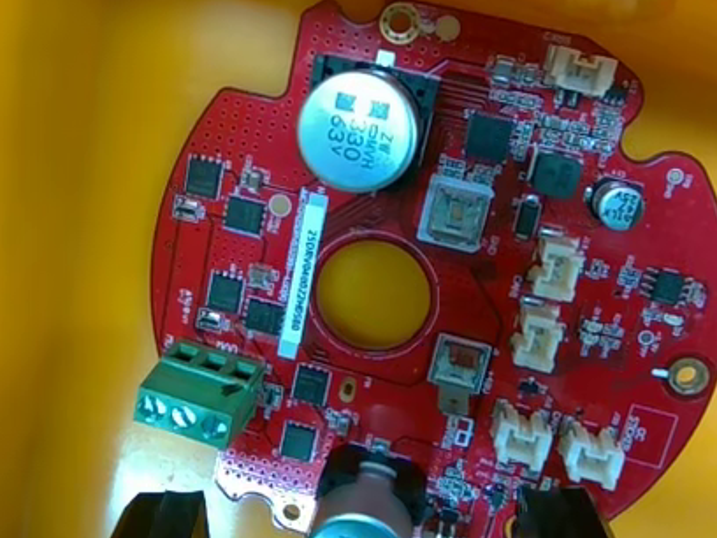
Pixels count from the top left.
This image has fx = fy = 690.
width across the round red circuit board at 473,292 ... 9.2 centimeters.
